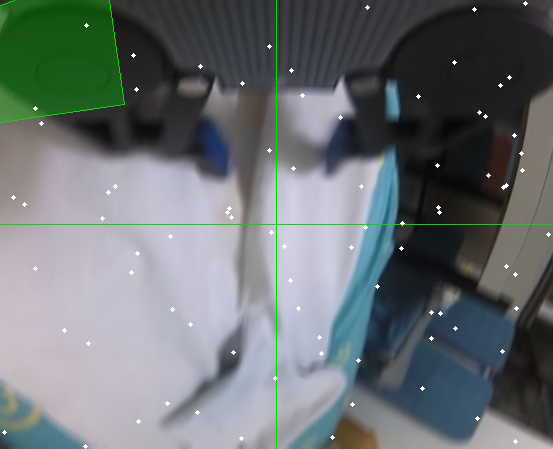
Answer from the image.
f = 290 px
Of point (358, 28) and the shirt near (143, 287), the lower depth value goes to point (358, 28).
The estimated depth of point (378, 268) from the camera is 42.3 cm.
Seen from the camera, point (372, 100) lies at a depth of 6.3 cm.
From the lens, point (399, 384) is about 103.5 cm away.
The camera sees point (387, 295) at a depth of 100.6 cm.
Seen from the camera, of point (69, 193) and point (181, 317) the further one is point (181, 317).
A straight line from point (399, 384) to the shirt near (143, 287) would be 124.6 cm long.
